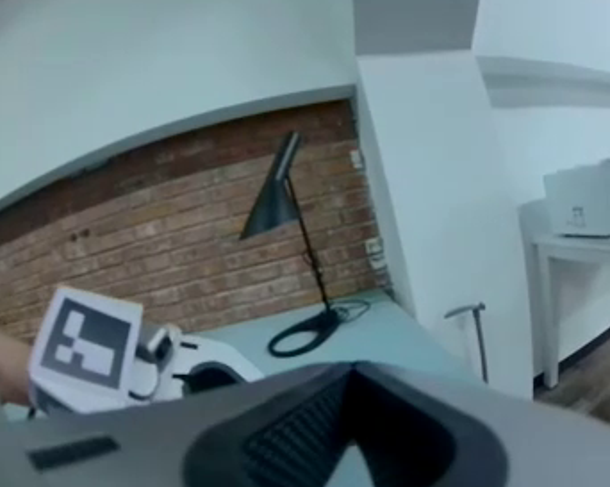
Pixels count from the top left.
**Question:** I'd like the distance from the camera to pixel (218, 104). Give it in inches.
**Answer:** 28.5 inches

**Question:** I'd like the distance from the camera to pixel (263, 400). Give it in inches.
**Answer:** 3.0 inches

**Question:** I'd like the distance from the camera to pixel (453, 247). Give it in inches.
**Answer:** 27.0 inches

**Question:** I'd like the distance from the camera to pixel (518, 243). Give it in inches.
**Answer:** 26.7 inches

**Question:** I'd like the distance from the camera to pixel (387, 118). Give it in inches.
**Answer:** 26.4 inches

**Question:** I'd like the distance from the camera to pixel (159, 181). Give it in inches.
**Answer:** 34.6 inches

